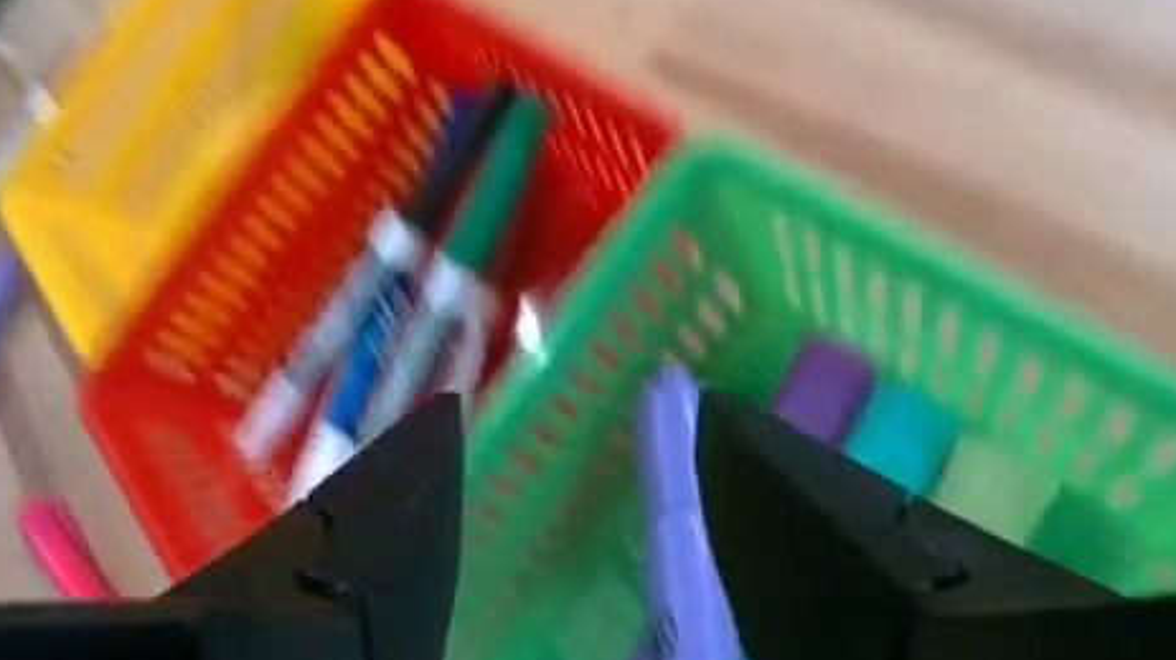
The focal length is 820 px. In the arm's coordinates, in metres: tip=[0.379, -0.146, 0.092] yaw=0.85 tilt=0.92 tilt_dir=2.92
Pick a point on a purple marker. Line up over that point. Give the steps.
Purple marker: pixel (689, 615)
Where the gripper would land: (786, 509)
Gap right in the image ~ -0.013 m
Gap up in the image ~ -0.023 m
Image right, in the arm's axes = (cos(yaw), sin(yaw)) = (cos(0.85), sin(0.85)) = (0.660, 0.751)
Image up, in the arm's axes = (-sin(yaw), cos(yaw)) = (-0.751, 0.660)
Move = gap right * image right + gap up * image up = -0.013 * (0.660, 0.751) + (-0.023) * (-0.751, 0.660) = (0.009, -0.025) m
Goal = tip + move = (0.379, -0.146) + (0.009, -0.025) = (0.388, -0.171) m
Length of the move = sqrt(0.009**2 + (-0.025)**2) = 0.027 m
Already lined up (within 0.02 m)? 0.027 >= 0.02, so no
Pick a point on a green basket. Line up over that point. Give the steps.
Green basket: pixel (745, 260)
Where the gripper would land: (786, 509)
Gap right in the image ~ 0.004 m
Gap up in the image ~ 0.050 m
Image right, in the arm's axes = (cos(yaw), sin(yaw)) = (cos(0.85), sin(0.85)) = (0.660, 0.751)
Image up, in the arm's axes = (-sin(yaw), cos(yaw)) = (-0.751, 0.660)
Move = gap right * image right + gap up * image up = 0.004 * (0.660, 0.751) + 0.050 * (-0.751, 0.660) = (-0.035, 0.036) m
Goal = tip + move = (0.379, -0.146) + (-0.035, 0.036) = (0.344, -0.110) m
Length of the move = sqrt((-0.035)**2 + 0.036**2) = 0.050 m
Already lined up (within 0.02 m)? 0.050 >= 0.02, so no
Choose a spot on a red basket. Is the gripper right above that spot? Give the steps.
Red basket: pixel (209, 333)
Where the gripper would land: (786, 509)
Gap right in the image ~ -0.152 m
Gap up in the image ~ 0.057 m
Image right, in the arm's axes = (cos(yaw), sin(yaw)) = (cos(0.85), sin(0.85)) = (0.660, 0.751)
Image up, in the arm's axes = (-sin(yaw), cos(yaw)) = (-0.751, 0.660)
Move = gap right * image right + gap up * image up = -0.152 * (0.660, 0.751) + 0.057 * (-0.751, 0.660) = (-0.143, -0.077) m
Goal = tip + move = (0.379, -0.146) + (-0.143, -0.077) = (0.236, -0.223) m
Length of the move = sqrt((-0.143)**2 + (-0.077)**2) = 0.162 m
Lined up (within 0.02 m)? 0.162 >= 0.02, so no
